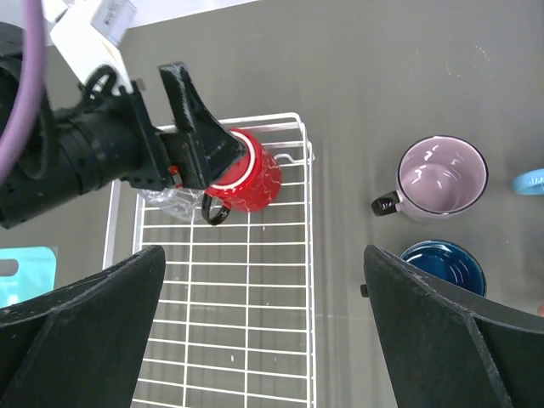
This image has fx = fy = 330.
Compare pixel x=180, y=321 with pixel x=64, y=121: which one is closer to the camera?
Pixel x=64, y=121.
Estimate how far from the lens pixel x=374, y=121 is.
476 mm.
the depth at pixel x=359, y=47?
506 mm.
